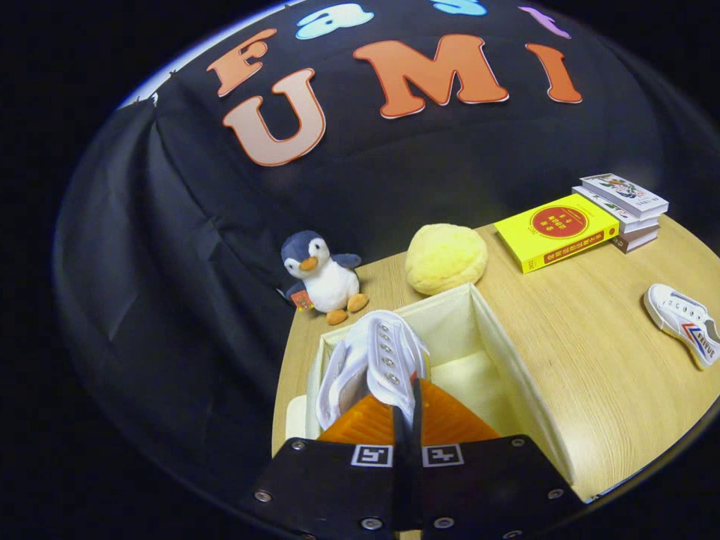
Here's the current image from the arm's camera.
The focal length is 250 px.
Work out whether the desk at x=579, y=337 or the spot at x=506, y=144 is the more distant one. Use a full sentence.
Looking at the desk at x=579, y=337 and the spot at x=506, y=144, the one further back is the spot at x=506, y=144.

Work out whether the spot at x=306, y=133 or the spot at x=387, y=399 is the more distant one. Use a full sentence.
Looking at the spot at x=306, y=133 and the spot at x=387, y=399, the one further back is the spot at x=306, y=133.

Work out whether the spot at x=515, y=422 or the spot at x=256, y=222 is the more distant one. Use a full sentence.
Looking at the spot at x=515, y=422 and the spot at x=256, y=222, the one further back is the spot at x=256, y=222.

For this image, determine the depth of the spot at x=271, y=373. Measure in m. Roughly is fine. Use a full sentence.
The distance from the camera to the spot at x=271, y=373 is 0.87 m.

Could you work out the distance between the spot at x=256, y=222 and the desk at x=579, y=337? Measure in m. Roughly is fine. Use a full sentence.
As the crow flies, the spot at x=256, y=222 to the desk at x=579, y=337 is 0.94 m.

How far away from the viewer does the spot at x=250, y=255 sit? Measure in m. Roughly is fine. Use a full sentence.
The distance from the camera to the spot at x=250, y=255 is 0.86 m.

